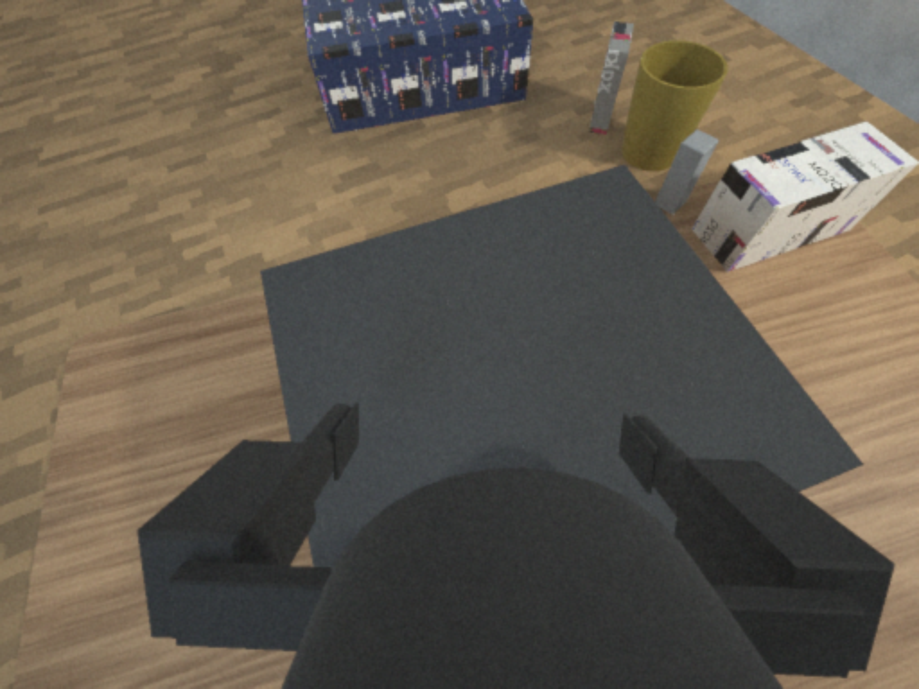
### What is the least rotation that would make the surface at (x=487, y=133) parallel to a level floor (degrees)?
around 0 degrees

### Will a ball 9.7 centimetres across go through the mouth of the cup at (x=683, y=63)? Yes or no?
no

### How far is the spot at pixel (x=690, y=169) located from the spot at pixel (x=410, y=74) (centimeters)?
around 24.1 centimetres

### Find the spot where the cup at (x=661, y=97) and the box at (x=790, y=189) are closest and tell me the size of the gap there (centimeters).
around 6.0 centimetres

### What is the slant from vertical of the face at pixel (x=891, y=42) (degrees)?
around 0 degrees

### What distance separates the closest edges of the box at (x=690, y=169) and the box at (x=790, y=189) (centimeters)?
around 1.9 centimetres

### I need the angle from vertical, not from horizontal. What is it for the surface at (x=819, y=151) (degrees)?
around 90 degrees

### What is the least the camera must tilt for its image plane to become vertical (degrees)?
around 61 degrees

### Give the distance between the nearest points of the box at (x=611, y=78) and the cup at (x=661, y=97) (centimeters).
around 1.2 centimetres

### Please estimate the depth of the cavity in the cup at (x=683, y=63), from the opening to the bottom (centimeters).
around 7.3 centimetres

